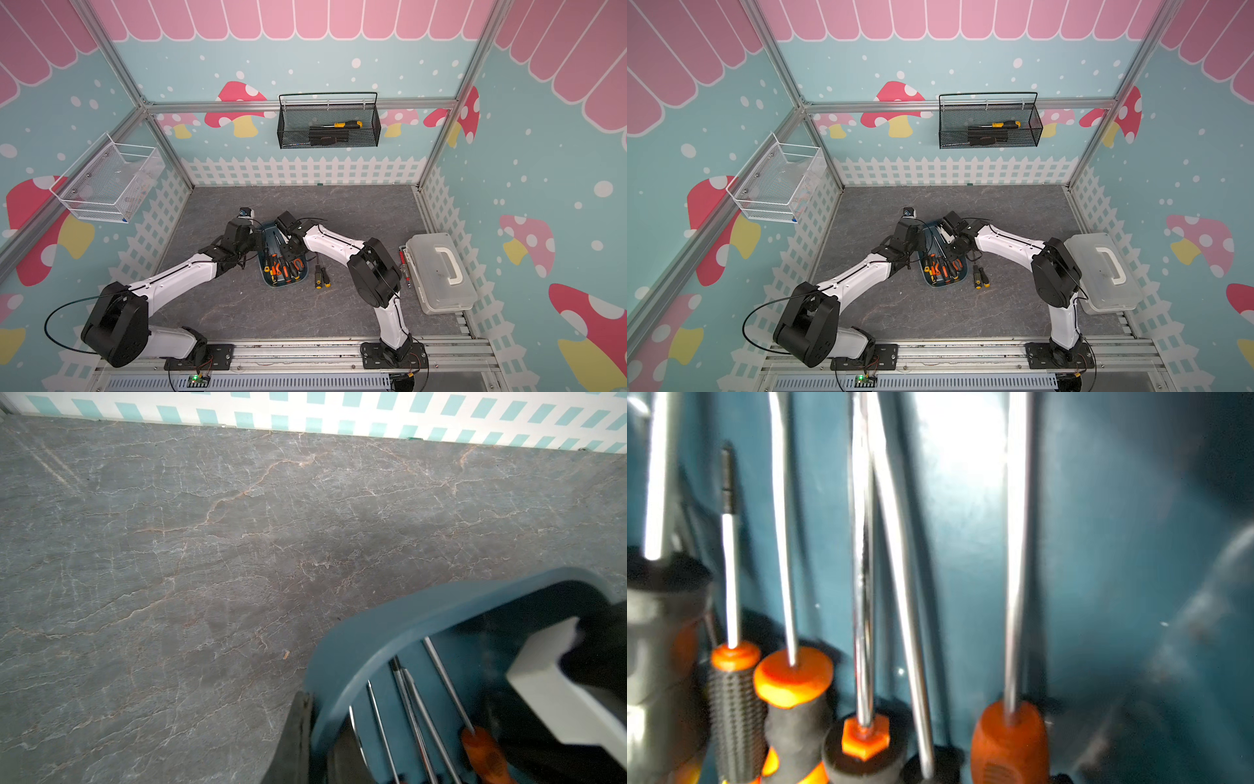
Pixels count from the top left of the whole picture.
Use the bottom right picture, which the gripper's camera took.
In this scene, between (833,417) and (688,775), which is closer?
(833,417)

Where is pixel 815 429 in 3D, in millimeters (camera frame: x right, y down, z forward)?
(-26, -31, 79)

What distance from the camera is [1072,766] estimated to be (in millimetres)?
94

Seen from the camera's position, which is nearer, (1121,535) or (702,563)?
(1121,535)

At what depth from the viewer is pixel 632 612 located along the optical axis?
0.09m

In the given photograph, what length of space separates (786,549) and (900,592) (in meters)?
0.03

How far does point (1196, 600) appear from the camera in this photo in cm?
6.3

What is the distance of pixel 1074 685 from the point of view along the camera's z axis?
3.34 inches

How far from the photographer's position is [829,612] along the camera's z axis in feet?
0.35

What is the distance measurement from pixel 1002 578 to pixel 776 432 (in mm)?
57

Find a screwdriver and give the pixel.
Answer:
(1008,749)

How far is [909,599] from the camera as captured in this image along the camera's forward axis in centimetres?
8.8

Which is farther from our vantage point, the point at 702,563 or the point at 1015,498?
the point at 702,563

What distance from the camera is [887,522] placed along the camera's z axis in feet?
0.26

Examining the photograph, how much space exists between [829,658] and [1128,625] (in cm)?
9.0

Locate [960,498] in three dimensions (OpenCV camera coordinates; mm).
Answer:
(5, -18, 75)

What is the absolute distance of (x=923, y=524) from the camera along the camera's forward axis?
82 millimetres

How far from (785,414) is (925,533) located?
0.119 feet
